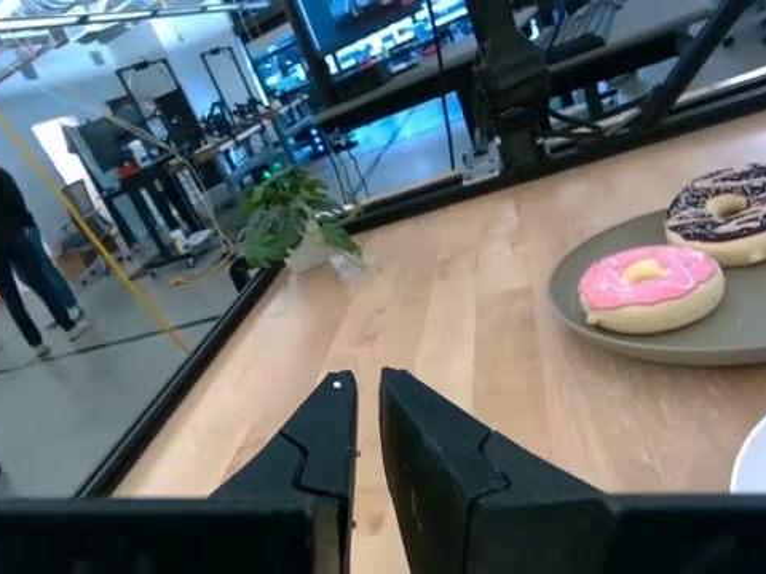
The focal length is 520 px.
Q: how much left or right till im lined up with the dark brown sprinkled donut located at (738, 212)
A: Right 29.2 centimeters.
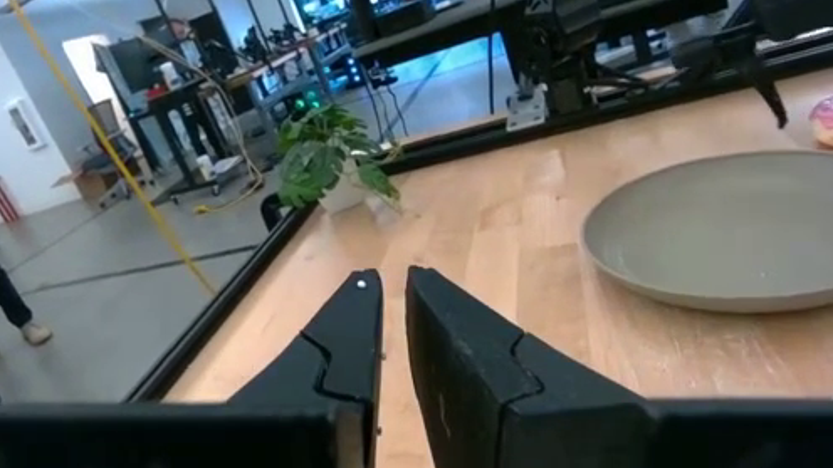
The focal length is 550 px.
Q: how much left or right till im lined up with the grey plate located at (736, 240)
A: Right 27.8 centimeters.
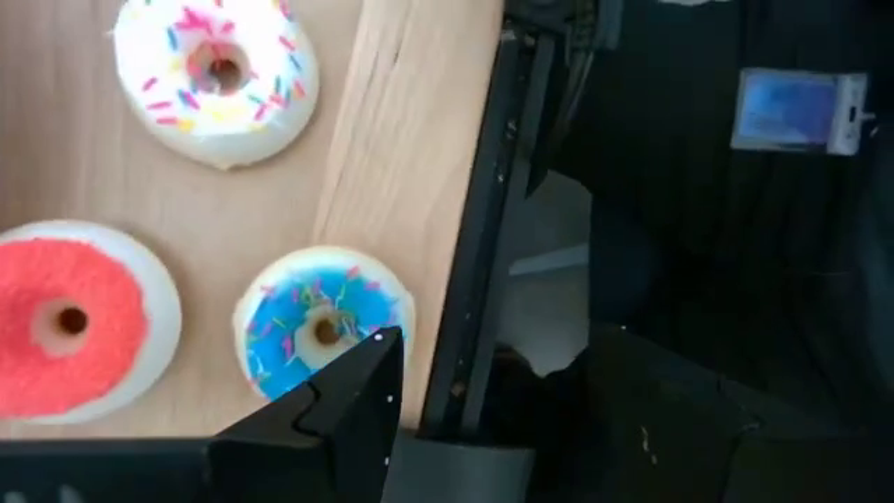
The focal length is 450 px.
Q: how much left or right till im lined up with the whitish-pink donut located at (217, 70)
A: Left 7.7 centimeters.
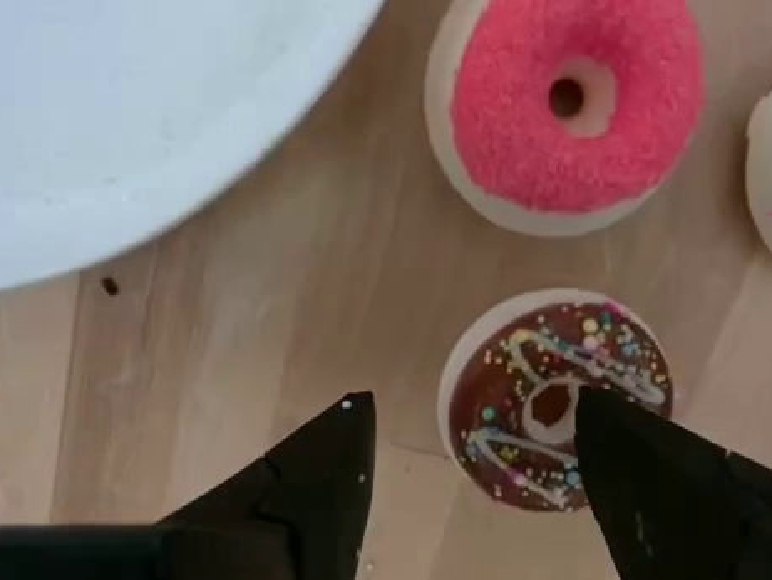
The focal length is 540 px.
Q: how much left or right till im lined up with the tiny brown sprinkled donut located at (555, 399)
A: Right 1.6 centimeters.
